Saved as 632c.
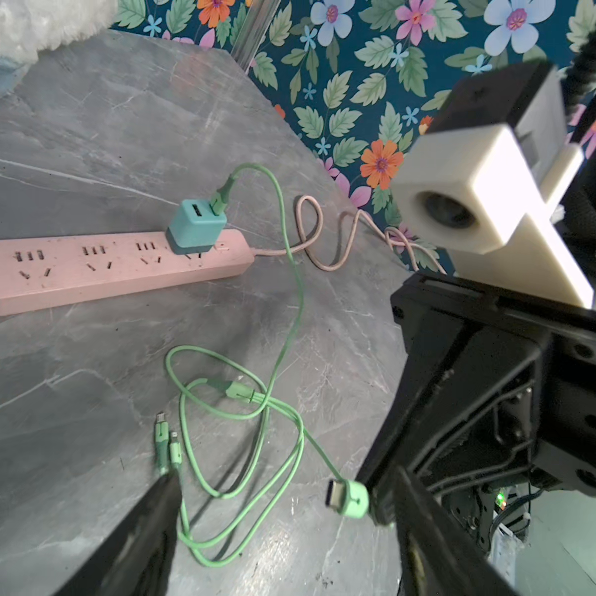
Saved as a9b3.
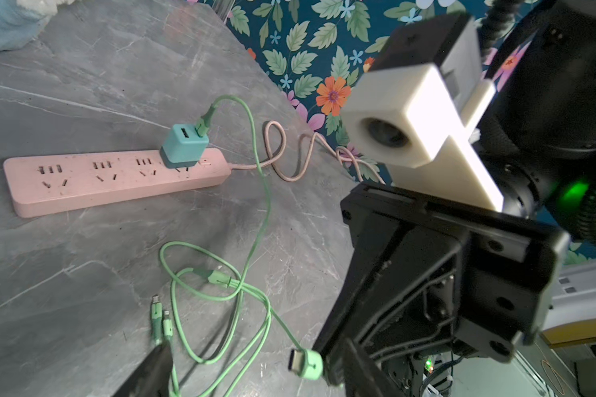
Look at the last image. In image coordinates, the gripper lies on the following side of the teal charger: right.
